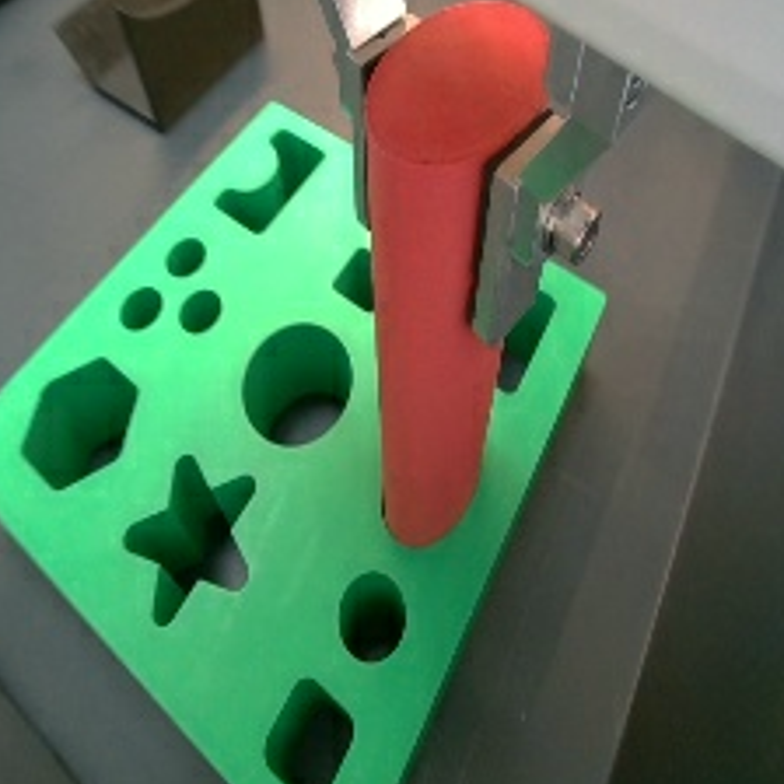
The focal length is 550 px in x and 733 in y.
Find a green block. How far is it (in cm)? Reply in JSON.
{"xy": [253, 582], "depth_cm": 22.4}
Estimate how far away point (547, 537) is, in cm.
28.3
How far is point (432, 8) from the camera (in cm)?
49.0
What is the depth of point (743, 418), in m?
0.300
